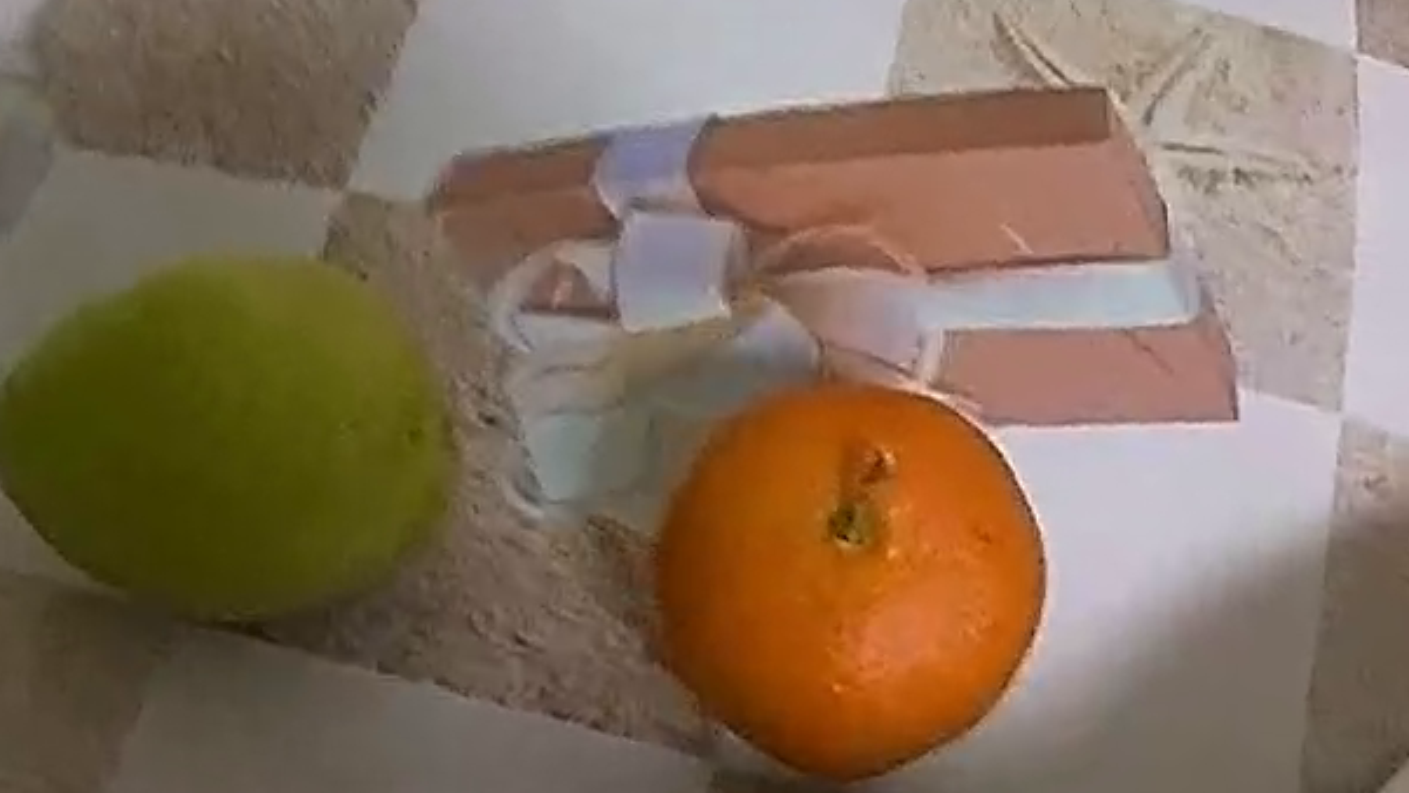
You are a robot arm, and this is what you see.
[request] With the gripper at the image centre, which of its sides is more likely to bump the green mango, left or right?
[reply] left
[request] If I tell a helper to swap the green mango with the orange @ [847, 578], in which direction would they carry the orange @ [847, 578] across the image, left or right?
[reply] left
